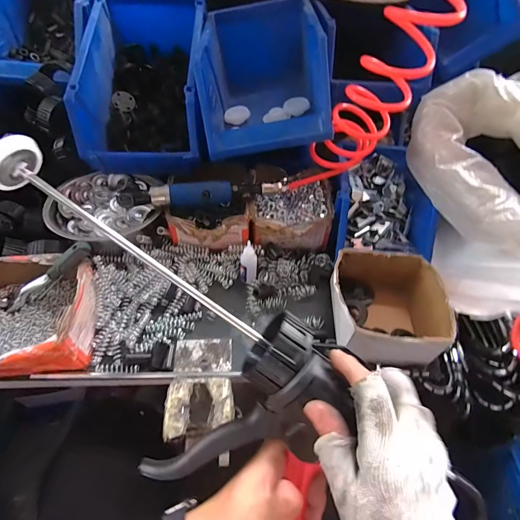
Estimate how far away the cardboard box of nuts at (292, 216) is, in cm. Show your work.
Edges: (251, 216), (334, 216)
Actual span ≈ 14.8 cm
Span in the image = 334 - 251 = 83 px
Focal length ≈ 320 px
Distance from the camera = focal length · actual span / span in the image = 320 · 14.8 / 83 = 57.1 cm
